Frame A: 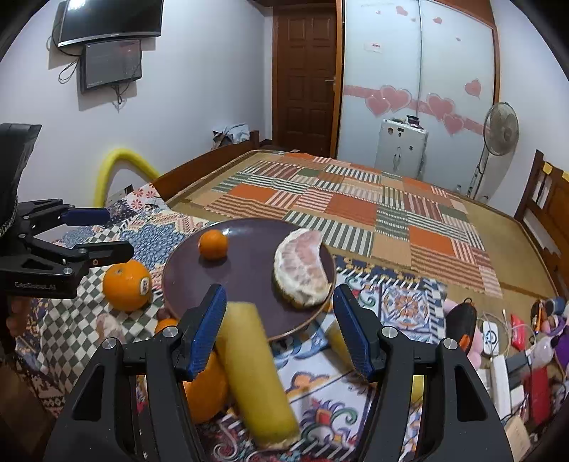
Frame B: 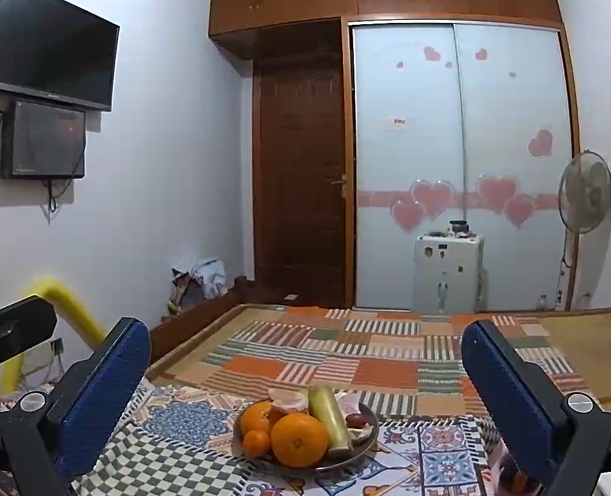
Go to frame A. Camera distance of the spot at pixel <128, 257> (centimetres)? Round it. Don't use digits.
Fifteen centimetres
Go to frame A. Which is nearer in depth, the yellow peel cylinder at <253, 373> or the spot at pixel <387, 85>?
The yellow peel cylinder at <253, 373>
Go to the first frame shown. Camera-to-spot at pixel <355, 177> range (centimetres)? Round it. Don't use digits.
One hundred centimetres
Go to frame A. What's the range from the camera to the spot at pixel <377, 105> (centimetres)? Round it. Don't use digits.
One hundred fifty-four centimetres
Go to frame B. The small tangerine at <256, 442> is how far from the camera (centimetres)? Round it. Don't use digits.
Forty centimetres
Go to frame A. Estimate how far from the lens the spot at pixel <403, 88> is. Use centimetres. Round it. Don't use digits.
One hundred thirty-four centimetres
